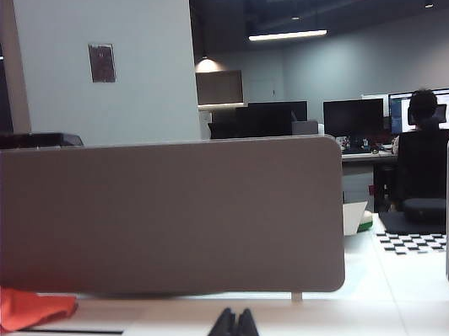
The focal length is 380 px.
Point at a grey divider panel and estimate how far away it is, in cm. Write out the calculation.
Position in the image: (169, 216)
Opposite edges: (169, 144), (173, 295)
Span in the image = sqrt((173 - 169)^2 + (295 - 144)^2) = 151 px
Actual span ≈ 33.2 cm
Distance from the camera = focal length * actual span / span in the image = 380 * 33.2 / 151 = 83.5 cm
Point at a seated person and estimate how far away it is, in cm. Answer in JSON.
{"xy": [423, 105], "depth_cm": 270.0}
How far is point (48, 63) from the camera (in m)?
1.755
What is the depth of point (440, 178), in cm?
274.7
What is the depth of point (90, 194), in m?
0.798
